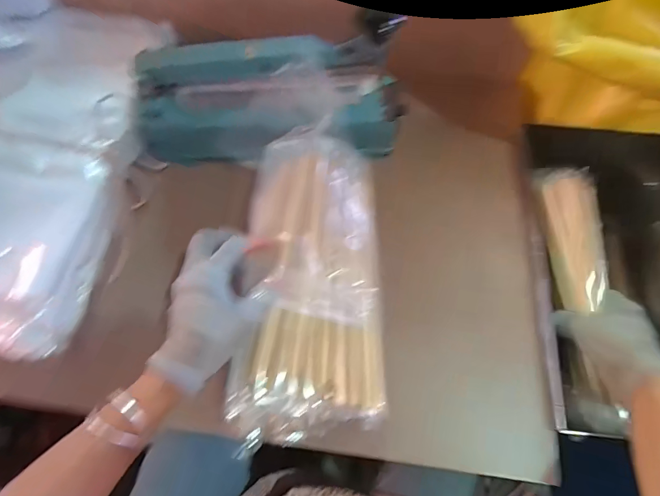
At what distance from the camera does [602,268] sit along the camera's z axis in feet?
1.31

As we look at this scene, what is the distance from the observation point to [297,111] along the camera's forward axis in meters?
0.43

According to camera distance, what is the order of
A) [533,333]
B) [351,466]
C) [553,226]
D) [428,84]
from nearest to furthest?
[533,333] → [553,226] → [428,84] → [351,466]

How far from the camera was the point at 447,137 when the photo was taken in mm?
445

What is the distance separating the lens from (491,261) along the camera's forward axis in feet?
1.34

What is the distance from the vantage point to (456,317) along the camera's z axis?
40.7 cm

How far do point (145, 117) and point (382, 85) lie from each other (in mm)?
275

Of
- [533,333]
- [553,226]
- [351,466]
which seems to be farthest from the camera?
[351,466]

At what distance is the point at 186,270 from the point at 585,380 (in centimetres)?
41.9

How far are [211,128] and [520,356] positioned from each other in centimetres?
43.3

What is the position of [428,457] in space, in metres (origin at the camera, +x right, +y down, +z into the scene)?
(0.100, 0.212, 0.367)

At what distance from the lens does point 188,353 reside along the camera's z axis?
0.973 ft

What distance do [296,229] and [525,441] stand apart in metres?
0.30

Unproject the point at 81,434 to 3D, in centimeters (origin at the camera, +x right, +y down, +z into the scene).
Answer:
(-18.5, 13.8, 26.8)

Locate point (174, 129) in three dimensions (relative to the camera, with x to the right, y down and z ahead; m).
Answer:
(-0.184, -0.140, 0.427)

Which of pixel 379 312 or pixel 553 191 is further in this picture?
pixel 553 191

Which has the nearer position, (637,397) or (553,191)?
(637,397)

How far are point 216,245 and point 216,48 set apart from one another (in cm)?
22.8

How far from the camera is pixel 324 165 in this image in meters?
0.40

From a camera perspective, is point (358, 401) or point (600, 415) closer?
point (358, 401)

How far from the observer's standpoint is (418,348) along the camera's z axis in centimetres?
40.5

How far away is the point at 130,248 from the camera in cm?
42.7

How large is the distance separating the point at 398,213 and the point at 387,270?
69mm
